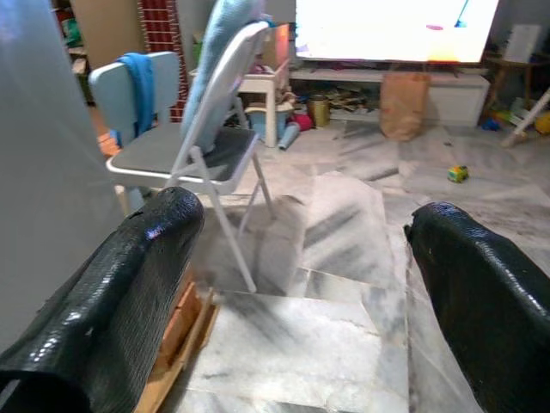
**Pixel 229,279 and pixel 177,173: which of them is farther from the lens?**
pixel 229,279

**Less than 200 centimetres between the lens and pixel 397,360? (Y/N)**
Y

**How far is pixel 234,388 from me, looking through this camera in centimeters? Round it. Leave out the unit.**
86

